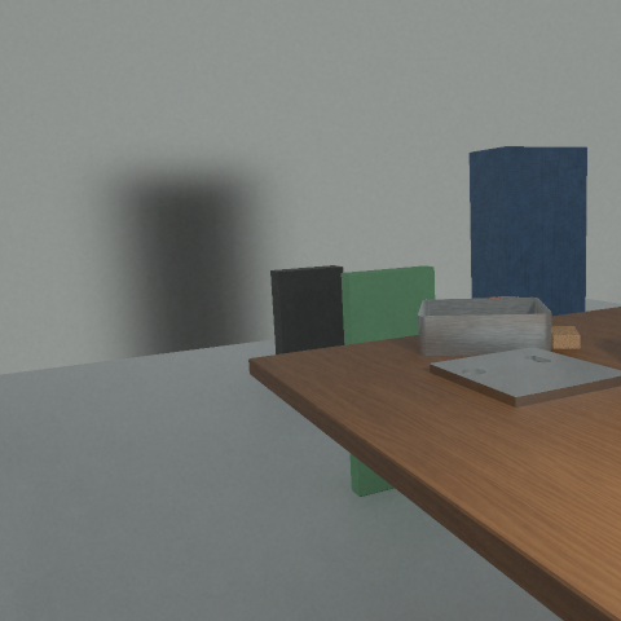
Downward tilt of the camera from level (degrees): 9
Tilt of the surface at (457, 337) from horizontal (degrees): 90
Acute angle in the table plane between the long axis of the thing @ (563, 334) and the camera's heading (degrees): 17
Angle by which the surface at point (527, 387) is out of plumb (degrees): 89
